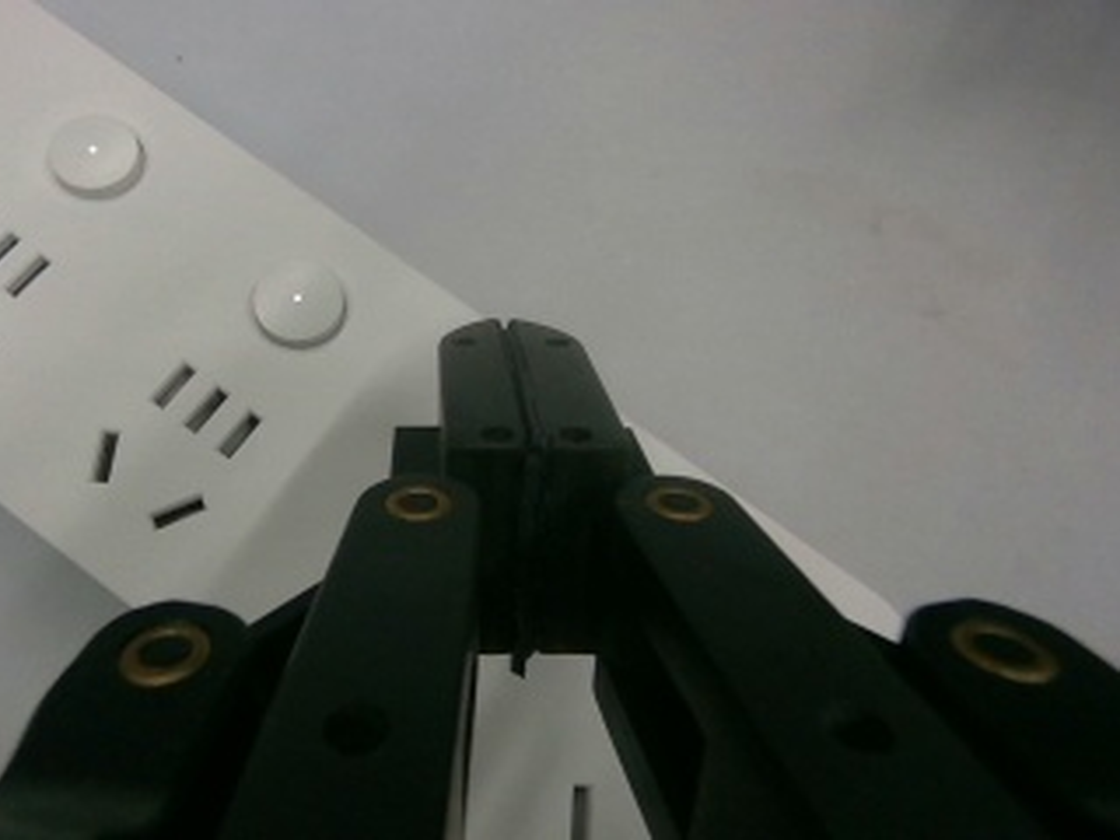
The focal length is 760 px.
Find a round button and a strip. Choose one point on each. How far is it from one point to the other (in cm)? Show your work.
Round button: at (299, 302), depth ≈ 12.1 cm
Strip: at (5, 330), depth ≈ 11.6 cm
Gap in the image plane ≈ 4.4 cm
Depth gap = 12.1 - 11.6 = 0.5 cm
Distance = √(gap in the image plane² + depth gap²) = √(4.4² + 0.5²) = 4.4 cm
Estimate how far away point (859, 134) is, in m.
0.184
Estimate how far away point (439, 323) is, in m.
0.125
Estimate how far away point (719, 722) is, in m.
0.056
